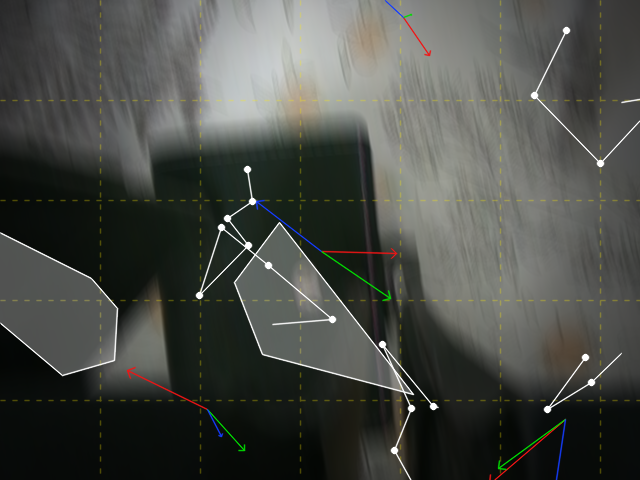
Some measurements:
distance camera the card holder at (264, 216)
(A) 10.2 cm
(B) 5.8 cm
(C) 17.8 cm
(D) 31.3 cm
(C)
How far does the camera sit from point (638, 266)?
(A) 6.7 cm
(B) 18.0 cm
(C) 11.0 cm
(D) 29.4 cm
(B)
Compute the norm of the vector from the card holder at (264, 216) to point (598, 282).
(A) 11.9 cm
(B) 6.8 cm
(A)
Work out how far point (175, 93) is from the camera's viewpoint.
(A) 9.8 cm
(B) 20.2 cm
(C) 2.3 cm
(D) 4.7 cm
(B)
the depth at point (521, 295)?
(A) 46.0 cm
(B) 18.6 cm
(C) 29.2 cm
(B)
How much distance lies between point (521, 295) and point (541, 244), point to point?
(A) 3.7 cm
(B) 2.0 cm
(B)
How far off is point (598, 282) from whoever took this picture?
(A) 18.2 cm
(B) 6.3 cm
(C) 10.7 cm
(A)
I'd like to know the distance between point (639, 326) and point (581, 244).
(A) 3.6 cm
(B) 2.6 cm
(A)
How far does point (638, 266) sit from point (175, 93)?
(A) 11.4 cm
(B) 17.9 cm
(B)
